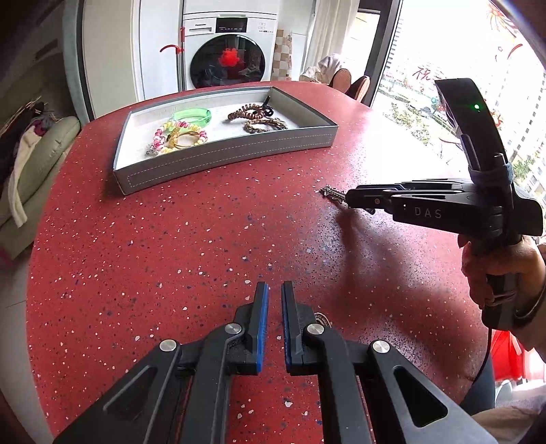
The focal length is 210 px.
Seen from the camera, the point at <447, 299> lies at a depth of 6.2 inches.
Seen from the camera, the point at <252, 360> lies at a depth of 2.5 inches.
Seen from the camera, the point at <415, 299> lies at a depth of 6.1 inches.
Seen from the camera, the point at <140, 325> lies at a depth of 4.7 inches.
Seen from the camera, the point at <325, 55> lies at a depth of 38.2 inches.
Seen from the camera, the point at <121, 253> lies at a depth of 5.9 inches.
